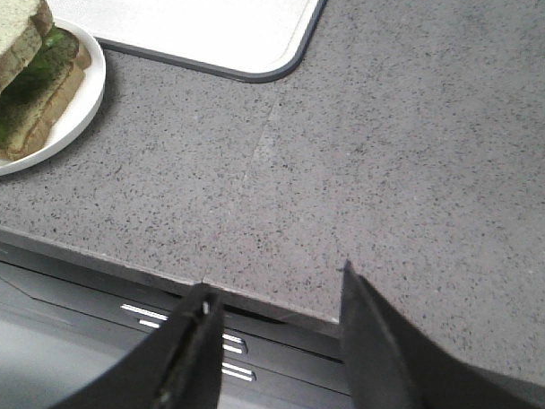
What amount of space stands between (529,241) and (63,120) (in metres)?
0.383

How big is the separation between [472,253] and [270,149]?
0.571 ft

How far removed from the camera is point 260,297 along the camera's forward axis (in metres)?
0.310

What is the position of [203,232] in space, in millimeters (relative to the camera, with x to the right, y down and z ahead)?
(-52, 21, 333)

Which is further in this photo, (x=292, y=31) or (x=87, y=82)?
(x=292, y=31)

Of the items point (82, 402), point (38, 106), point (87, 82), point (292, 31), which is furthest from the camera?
point (292, 31)

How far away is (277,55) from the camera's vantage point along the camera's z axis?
1.352 feet

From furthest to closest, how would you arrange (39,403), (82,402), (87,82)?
(39,403) → (87,82) → (82,402)

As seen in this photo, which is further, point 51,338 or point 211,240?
point 51,338

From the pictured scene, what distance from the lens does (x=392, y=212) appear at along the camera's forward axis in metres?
0.339

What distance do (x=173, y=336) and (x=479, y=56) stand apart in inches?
16.86

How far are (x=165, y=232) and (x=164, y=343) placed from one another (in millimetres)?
257

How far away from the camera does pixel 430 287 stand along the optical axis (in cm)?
31.1

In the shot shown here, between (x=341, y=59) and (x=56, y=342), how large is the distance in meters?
1.032

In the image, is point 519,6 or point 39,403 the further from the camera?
point 39,403

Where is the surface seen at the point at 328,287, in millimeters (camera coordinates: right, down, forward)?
(39, 58, 312)

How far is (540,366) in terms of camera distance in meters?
0.286

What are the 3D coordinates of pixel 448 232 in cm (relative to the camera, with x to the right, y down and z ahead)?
(13.1, 2.1, 33.0)

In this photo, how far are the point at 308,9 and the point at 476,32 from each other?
0.545ft

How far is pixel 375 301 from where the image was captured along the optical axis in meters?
0.097

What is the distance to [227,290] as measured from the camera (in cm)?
31.3

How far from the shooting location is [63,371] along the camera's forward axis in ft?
3.547

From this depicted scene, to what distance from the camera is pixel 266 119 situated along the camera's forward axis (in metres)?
0.385
